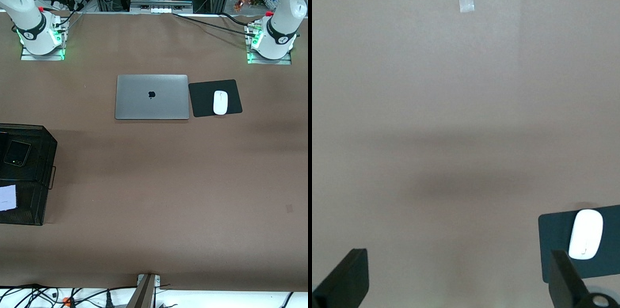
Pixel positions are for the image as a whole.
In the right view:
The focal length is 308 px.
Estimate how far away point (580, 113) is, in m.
0.57
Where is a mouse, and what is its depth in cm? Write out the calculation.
Position in the image: (585, 234)
Endpoints: (571, 231), (601, 237)
Size in pixels = √((601 - 571)² + (237 - 231)²) = 31 px
Real size ≈ 6.2 cm
Depth = focal length × real size / size in pixels = 308 × 6.2 / 31 = 61.6 cm
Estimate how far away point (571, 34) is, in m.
0.53
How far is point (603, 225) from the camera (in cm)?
62.3
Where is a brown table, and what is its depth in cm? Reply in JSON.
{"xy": [380, 104], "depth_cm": 55.5}
